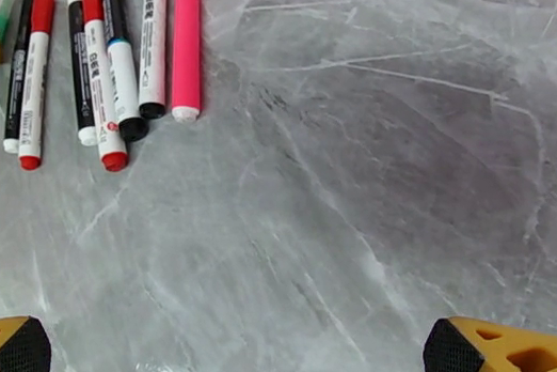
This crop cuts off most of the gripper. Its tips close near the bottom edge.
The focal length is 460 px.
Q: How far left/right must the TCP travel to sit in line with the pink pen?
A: left 3.1 centimetres
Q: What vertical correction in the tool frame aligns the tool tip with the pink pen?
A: up 1.5 centimetres
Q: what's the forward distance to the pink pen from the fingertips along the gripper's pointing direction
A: approx. 19.8 centimetres
